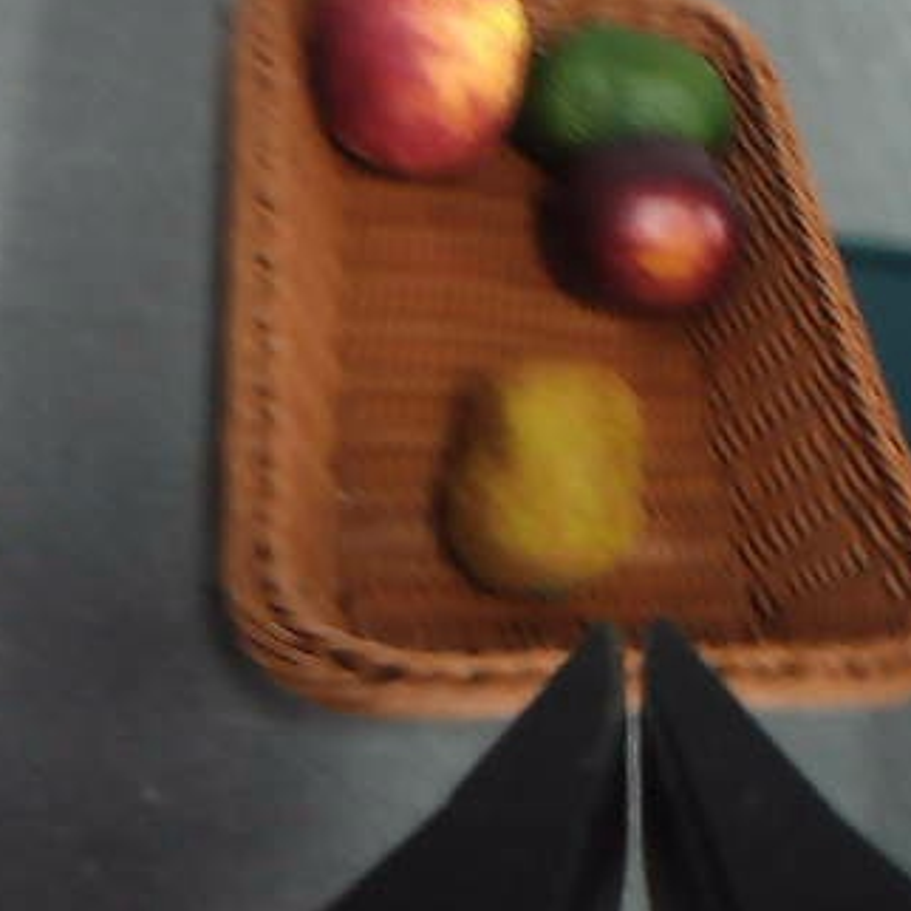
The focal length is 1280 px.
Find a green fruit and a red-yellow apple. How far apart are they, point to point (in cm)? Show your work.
Green fruit: at (609, 83), depth: about 45.1 cm
Red-yellow apple: at (422, 41), depth: about 40.7 cm
Offset across the image: about 5.8 cm
Depth offset = 45.1 - 40.7 = 4.4 cm
Straight-line distance = sqrt(offset across the image^2 + depth offset^2) = sqrt(5.8^2 + 4.4^2) = 7.3 cm
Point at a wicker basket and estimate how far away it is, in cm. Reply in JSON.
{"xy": [793, 547], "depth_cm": 39.6}
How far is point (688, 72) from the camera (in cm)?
46.0
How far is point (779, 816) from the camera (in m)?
0.086
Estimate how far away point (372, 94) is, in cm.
41.3
